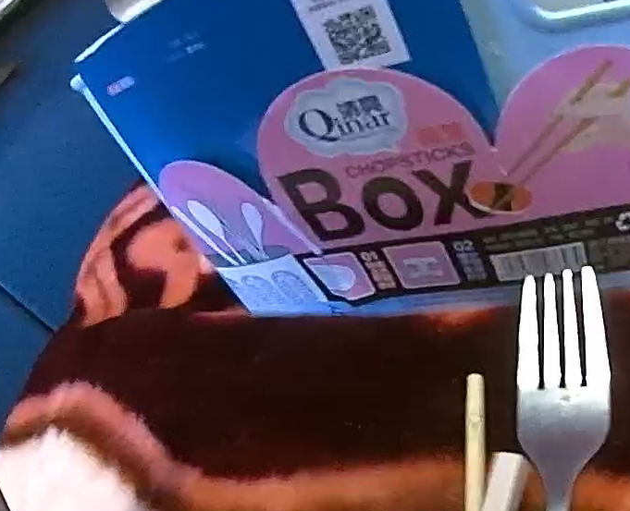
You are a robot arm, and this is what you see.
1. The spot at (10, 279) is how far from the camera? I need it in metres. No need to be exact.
0.58 metres.
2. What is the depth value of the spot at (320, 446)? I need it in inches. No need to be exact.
6 inches.
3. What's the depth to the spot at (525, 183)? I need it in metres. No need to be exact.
0.13 metres.
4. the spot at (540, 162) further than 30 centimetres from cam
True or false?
False.
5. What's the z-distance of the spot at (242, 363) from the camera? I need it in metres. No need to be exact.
0.20 metres.
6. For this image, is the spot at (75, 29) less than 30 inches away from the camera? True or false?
True.
